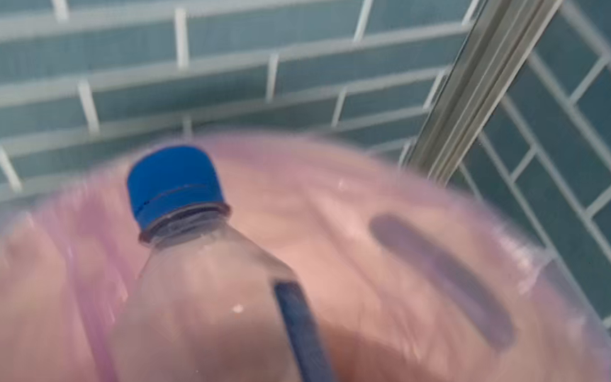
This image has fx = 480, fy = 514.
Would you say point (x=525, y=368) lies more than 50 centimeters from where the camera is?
Nope
